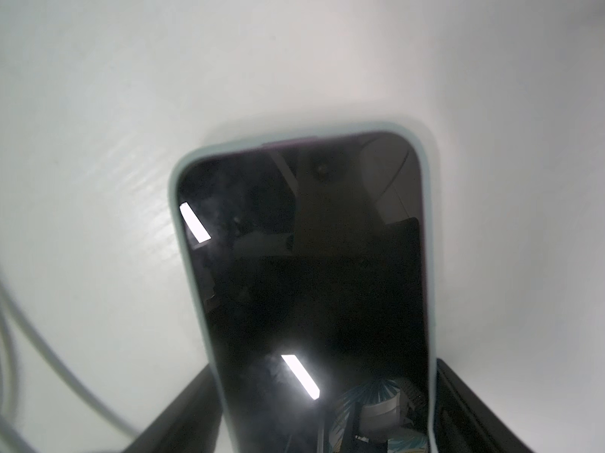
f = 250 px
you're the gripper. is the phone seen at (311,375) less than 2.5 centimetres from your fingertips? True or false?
True.
